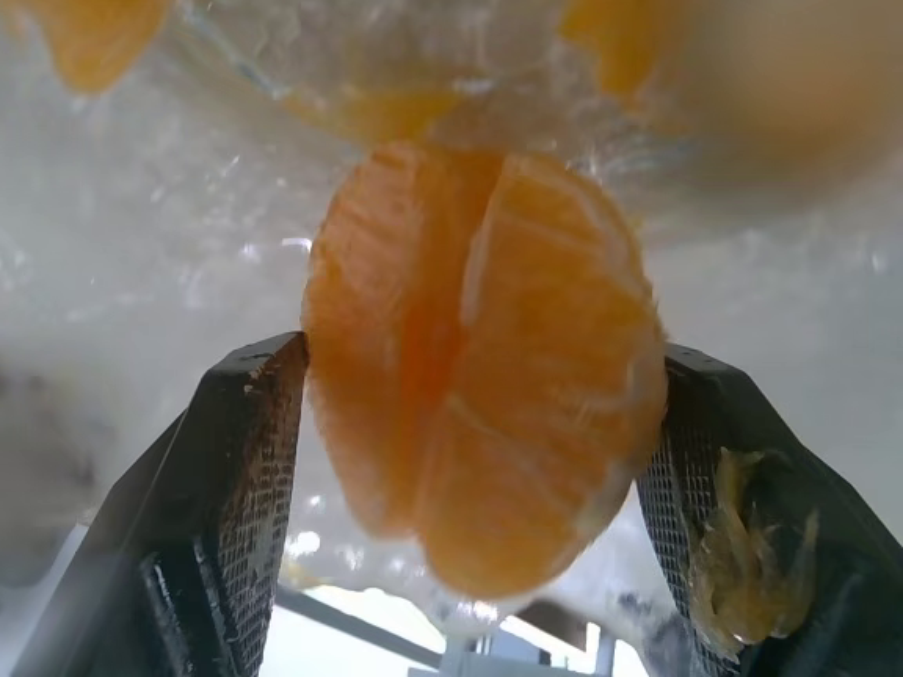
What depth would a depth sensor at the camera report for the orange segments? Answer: I'd estimate 7.8 cm.
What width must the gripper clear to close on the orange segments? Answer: 5.1 cm, roughly.
